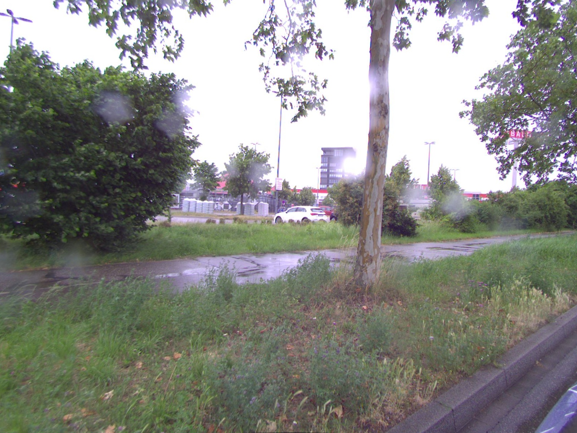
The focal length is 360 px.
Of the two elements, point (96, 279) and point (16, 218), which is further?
point (16, 218)

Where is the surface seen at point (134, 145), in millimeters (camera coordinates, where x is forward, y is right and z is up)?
(8825, -3787, 1679)

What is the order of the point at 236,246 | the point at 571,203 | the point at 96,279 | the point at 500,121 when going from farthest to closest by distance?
the point at 571,203
the point at 500,121
the point at 236,246
the point at 96,279

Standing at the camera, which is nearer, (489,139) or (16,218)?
(16,218)

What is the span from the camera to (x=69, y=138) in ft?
28.1

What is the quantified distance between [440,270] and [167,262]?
6139 millimetres

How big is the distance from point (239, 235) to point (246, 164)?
21753mm

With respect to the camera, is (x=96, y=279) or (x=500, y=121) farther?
(x=500, y=121)

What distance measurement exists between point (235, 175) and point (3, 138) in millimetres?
28908

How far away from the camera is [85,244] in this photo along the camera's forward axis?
29.8ft

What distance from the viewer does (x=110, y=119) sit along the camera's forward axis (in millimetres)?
9024

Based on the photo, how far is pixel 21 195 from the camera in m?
8.38

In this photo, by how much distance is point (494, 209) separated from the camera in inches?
1026

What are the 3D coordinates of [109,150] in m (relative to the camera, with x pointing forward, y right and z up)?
(9.19, -4.57, 1.63)

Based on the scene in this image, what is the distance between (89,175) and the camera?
7.84 m

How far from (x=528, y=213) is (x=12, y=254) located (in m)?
33.6

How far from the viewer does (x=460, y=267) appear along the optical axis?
8.70 metres

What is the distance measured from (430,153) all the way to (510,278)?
5523cm

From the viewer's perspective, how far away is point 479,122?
14462 millimetres

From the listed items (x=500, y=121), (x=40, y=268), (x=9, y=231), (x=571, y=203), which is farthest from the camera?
(x=571, y=203)

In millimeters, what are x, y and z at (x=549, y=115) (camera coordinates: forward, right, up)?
(12638, 9320, 3481)

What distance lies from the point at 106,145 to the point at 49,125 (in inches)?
46.5

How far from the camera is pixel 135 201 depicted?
8.91 metres
